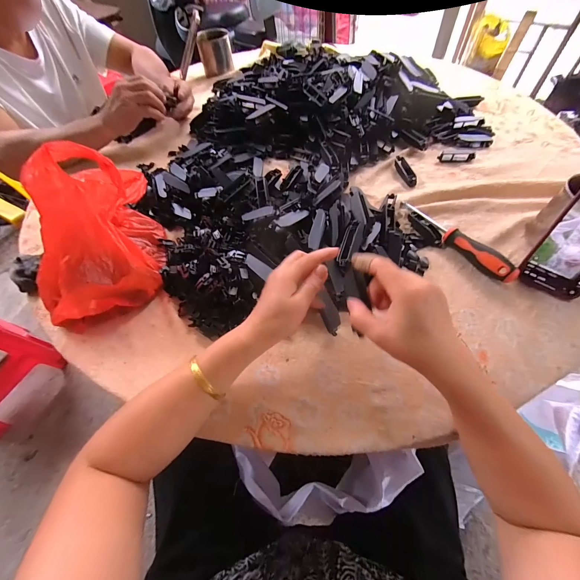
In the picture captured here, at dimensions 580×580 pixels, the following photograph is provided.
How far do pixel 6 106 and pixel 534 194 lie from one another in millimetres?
1109

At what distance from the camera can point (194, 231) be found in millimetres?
443

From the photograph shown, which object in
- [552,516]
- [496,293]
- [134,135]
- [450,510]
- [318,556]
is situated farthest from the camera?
[134,135]

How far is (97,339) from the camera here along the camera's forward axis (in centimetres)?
38.1

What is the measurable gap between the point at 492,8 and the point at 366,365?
1983 millimetres

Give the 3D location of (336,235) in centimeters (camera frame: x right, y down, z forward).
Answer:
(6.5, -7.7, 38.8)

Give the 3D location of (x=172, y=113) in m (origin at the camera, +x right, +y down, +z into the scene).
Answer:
(-0.261, -0.393, 0.618)

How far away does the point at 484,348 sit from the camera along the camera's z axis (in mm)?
349

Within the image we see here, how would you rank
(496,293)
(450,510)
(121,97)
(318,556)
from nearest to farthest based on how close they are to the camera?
(318,556), (496,293), (450,510), (121,97)

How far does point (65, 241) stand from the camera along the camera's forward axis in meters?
0.33

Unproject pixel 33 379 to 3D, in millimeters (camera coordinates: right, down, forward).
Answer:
(-963, 336, 1042)

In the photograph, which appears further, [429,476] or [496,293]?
[429,476]

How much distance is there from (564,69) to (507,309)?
167.8cm

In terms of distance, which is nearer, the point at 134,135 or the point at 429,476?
the point at 429,476

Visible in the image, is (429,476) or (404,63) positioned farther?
(404,63)

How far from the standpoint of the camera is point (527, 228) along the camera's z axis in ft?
1.42

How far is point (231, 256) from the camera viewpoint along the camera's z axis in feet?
1.35

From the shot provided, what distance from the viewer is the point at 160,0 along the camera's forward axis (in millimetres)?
1731

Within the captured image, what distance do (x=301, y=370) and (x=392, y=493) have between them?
0.887 ft

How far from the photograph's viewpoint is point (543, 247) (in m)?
0.37

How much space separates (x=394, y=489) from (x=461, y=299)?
1.015ft

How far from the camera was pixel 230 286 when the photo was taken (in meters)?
0.38

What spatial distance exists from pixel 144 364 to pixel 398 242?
37.9 centimetres
